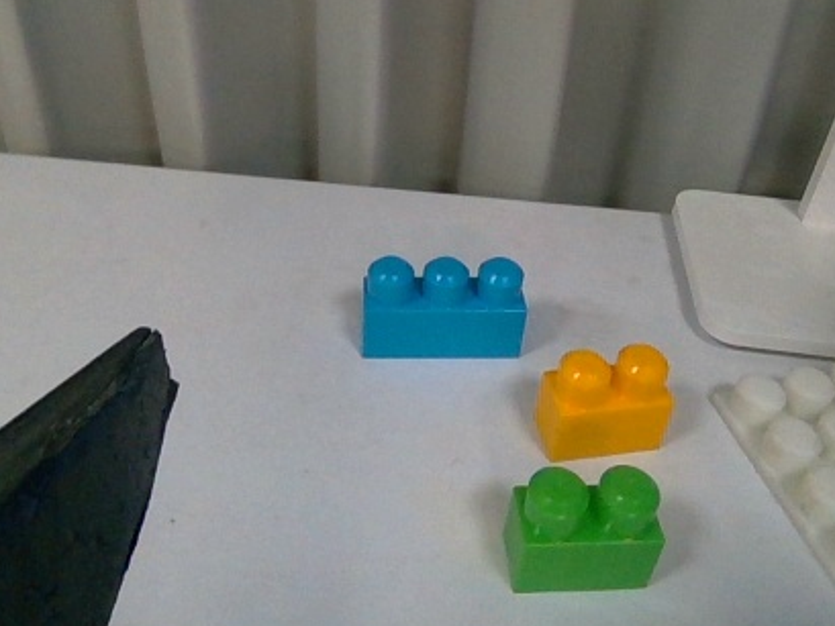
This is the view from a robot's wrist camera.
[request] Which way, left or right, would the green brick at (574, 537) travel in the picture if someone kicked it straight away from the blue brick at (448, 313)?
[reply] right
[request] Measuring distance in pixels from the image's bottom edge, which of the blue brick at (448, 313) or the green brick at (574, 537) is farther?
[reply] the blue brick
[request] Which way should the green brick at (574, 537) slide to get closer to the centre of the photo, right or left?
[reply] left
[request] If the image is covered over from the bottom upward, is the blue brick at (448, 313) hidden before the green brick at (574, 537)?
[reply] no
